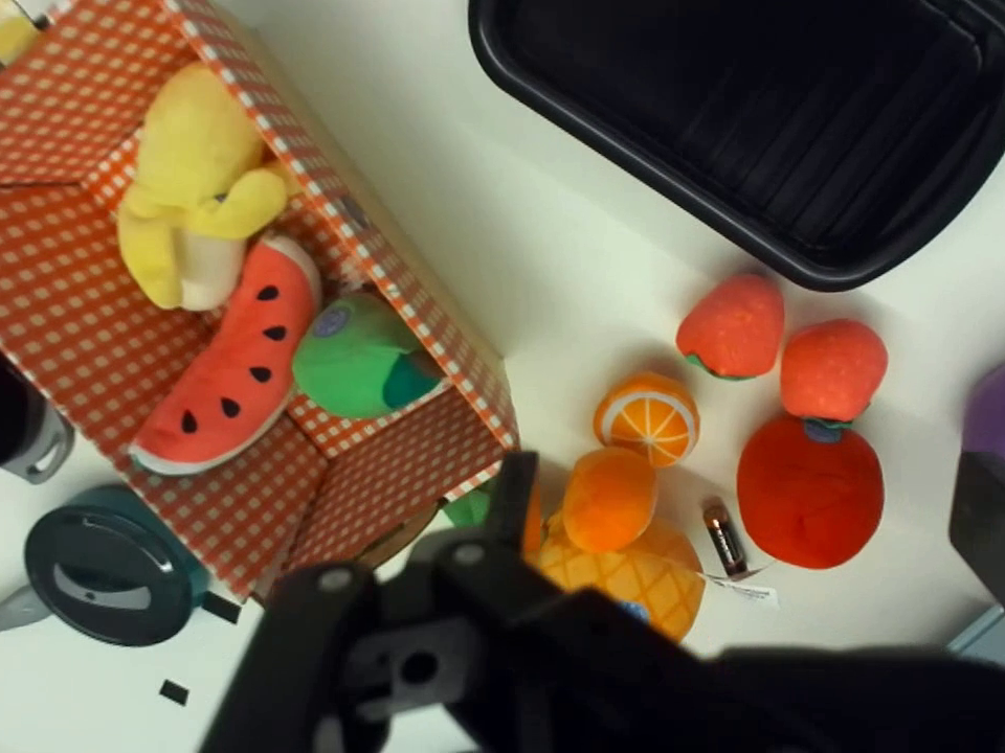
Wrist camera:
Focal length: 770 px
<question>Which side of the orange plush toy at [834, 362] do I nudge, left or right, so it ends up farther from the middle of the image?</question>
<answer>left</answer>
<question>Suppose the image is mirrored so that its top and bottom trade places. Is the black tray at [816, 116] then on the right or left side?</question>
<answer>right</answer>
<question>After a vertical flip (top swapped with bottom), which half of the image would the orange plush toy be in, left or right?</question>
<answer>right</answer>
